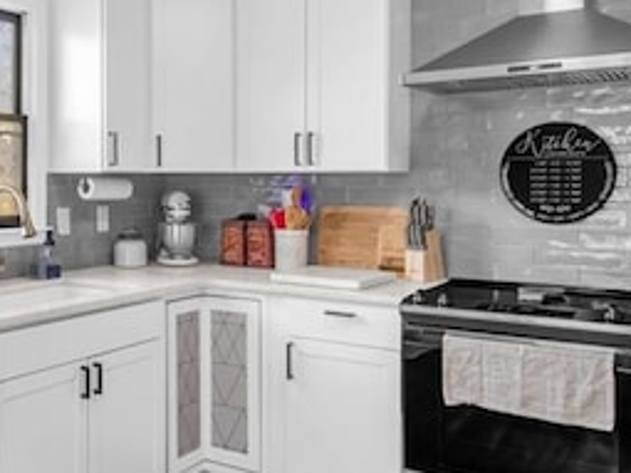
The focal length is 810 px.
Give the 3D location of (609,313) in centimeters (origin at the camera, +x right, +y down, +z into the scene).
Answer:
(90, 24, 286)

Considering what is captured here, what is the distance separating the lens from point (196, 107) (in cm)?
372

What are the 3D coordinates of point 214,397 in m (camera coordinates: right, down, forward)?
(-0.44, 0.68, 3.46)

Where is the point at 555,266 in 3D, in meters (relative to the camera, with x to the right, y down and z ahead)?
(0.91, 0.11, 3.52)

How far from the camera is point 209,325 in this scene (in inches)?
136

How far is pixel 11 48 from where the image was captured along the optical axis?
10.9ft

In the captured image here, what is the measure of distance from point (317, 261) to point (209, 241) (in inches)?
24.4

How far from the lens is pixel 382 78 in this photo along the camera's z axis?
3484 millimetres

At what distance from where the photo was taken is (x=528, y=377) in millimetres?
2806

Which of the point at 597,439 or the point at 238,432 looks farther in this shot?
the point at 238,432

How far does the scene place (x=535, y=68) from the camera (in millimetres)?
3094

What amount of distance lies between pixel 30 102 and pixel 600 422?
2.45m

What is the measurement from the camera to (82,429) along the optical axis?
2742mm

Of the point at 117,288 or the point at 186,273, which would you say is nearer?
the point at 117,288

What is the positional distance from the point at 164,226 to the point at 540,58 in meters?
1.87

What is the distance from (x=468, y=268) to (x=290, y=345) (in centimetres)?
87

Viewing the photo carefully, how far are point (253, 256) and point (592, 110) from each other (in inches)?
60.9

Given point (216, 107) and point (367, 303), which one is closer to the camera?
point (367, 303)

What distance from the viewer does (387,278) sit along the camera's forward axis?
3505 mm

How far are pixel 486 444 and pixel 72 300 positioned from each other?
1.47m

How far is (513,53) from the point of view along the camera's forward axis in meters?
3.20
